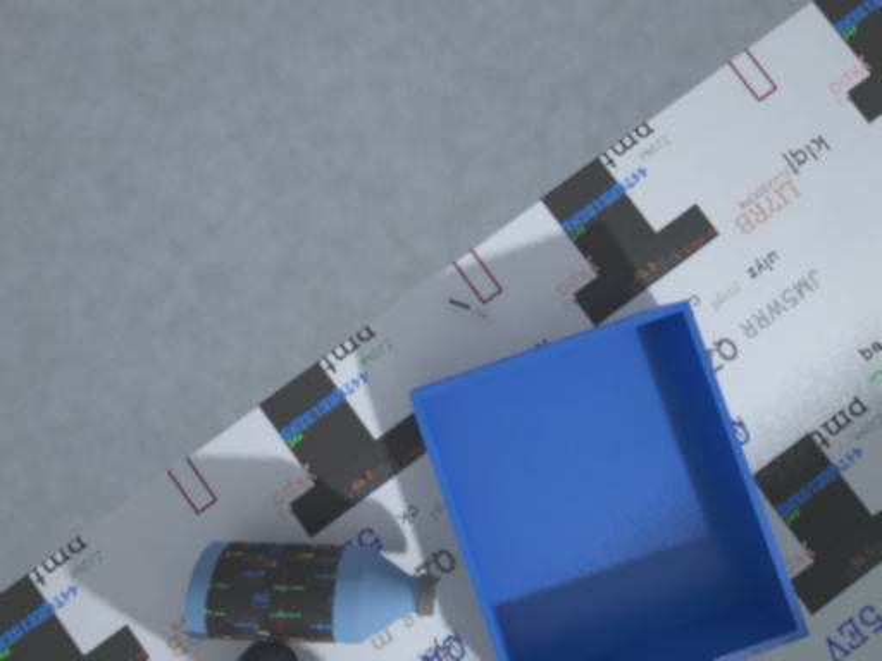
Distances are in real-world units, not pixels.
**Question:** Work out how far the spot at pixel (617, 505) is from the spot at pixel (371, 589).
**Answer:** 22.0 cm

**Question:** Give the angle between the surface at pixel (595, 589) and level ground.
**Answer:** 0°

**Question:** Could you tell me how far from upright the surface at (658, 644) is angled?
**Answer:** 0°

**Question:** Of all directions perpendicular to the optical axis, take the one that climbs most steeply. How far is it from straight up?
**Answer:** 88°

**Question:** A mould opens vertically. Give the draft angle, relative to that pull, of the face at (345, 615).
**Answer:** 90°

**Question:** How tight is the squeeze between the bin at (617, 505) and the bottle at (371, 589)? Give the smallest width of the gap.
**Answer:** 2.7 cm

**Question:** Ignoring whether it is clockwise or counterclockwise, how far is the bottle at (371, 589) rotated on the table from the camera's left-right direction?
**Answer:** 2°

